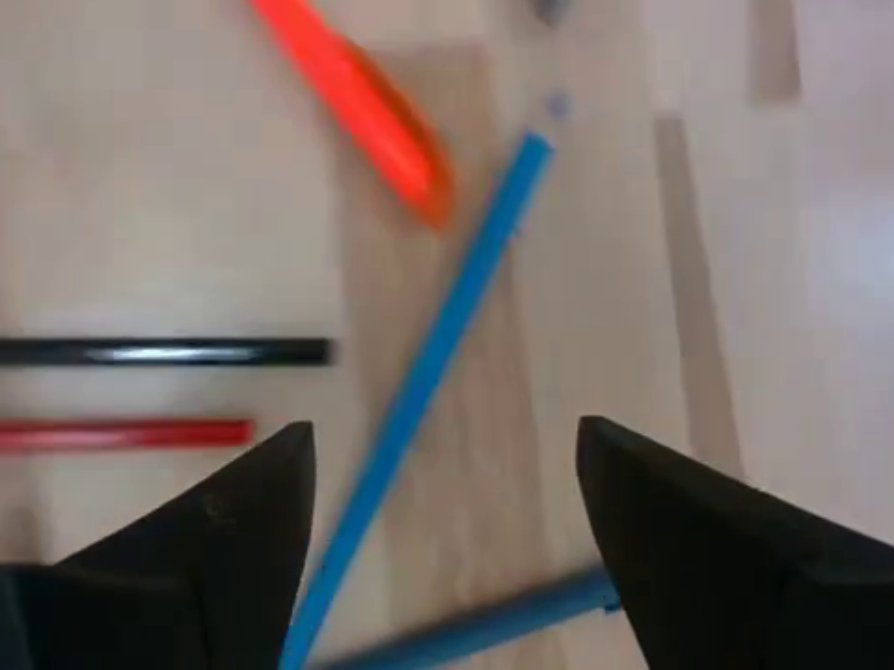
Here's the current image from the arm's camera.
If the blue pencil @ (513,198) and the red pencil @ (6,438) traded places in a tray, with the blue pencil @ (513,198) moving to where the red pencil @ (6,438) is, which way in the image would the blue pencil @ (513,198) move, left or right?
left
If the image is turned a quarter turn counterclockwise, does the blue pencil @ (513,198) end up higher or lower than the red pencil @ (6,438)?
higher
